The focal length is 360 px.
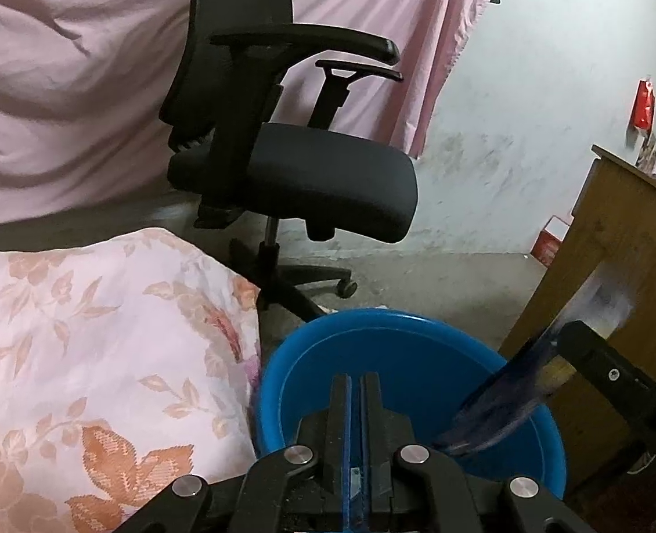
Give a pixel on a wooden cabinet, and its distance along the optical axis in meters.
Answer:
[638, 278], 0.457 meters

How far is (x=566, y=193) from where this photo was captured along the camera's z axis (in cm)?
180.0

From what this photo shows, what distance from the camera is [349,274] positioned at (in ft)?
3.707

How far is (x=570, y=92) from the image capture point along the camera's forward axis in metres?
1.364

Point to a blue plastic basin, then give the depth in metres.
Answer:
[406, 366], 0.373 metres

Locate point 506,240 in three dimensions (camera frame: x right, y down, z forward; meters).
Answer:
(0.979, -0.159, 1.791)

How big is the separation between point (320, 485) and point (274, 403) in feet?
0.584

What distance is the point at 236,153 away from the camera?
44.3 cm

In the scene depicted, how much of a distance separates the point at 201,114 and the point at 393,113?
665 millimetres

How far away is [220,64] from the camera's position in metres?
0.497

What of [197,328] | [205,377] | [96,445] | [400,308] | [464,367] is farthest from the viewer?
[400,308]

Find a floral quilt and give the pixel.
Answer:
[46,377]

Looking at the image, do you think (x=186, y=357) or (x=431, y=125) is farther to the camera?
(x=431, y=125)

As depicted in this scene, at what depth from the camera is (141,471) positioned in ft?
0.396

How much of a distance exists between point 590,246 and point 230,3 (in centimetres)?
78.5

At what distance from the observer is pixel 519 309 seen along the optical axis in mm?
1422

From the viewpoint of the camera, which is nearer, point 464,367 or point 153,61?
point 464,367

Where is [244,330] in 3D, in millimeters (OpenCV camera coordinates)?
(-74, 55, 304)

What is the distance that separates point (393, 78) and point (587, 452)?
0.972 meters

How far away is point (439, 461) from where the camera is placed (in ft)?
0.230

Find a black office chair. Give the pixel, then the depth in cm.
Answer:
[290, 162], 53.0 cm
